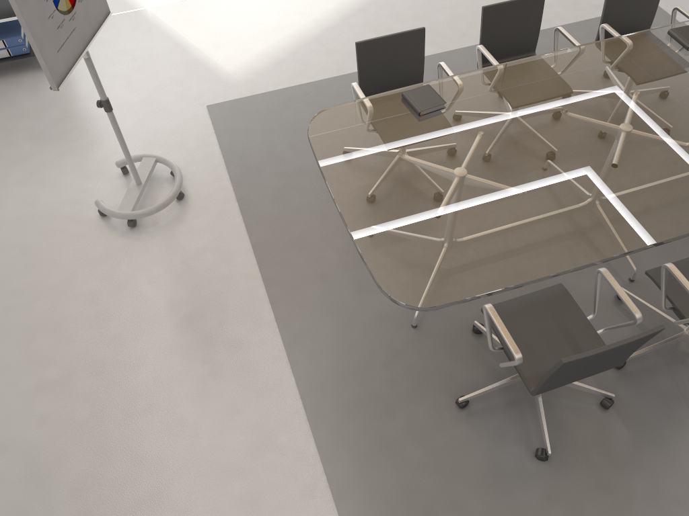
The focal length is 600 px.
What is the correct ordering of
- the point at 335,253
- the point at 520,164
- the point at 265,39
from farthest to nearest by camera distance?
the point at 265,39 → the point at 335,253 → the point at 520,164

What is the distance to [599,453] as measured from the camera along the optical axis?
268 cm

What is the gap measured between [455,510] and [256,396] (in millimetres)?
1045

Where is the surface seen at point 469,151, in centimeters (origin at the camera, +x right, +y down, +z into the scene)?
(60, -51, 286)

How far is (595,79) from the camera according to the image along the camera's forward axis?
10.5 feet

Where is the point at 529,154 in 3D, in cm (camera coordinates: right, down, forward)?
(88, -50, 284)

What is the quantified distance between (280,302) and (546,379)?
149 cm

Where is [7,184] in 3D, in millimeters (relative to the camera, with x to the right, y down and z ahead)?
(-2165, -474, 3836)

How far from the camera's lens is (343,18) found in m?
4.96

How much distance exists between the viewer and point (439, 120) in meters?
3.01

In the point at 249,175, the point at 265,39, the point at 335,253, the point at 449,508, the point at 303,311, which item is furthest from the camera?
the point at 265,39

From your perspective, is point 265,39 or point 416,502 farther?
point 265,39

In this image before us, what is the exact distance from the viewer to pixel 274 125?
4125 millimetres

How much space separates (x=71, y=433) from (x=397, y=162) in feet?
6.55

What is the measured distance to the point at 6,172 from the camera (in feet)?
12.8

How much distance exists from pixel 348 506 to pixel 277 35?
12.1 feet

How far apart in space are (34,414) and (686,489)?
298 centimetres

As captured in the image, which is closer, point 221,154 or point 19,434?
point 19,434

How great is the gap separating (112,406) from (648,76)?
3241 millimetres

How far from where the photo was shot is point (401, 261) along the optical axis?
247 cm

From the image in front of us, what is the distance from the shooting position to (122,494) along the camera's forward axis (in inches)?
103

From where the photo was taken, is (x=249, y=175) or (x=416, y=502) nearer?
(x=416, y=502)

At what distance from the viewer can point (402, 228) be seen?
2.58 meters
